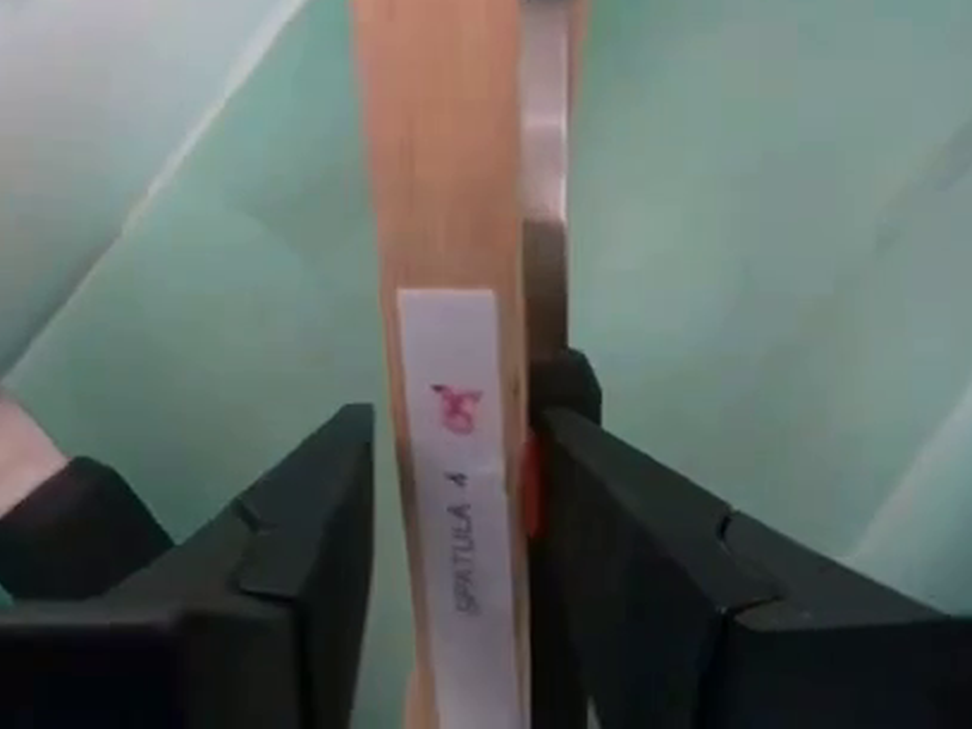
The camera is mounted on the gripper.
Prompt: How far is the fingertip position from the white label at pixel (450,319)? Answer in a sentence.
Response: Distance from the claw tips to the white label at pixel (450,319) is estimated at 1.1 inches.

